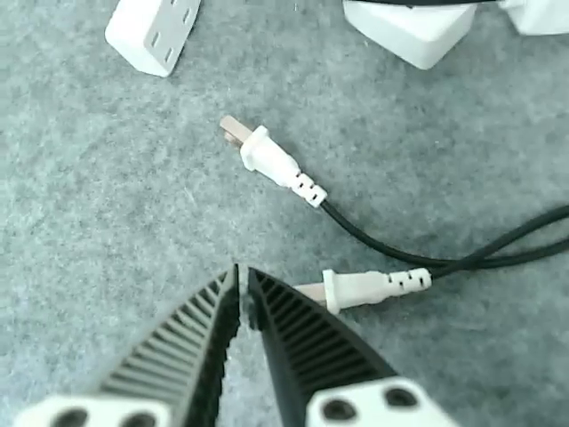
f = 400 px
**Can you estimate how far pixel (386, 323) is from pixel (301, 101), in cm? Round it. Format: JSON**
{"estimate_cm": 9}

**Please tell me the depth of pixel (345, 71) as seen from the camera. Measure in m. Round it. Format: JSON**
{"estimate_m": 0.15}

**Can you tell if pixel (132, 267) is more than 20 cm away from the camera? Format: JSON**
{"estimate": false}

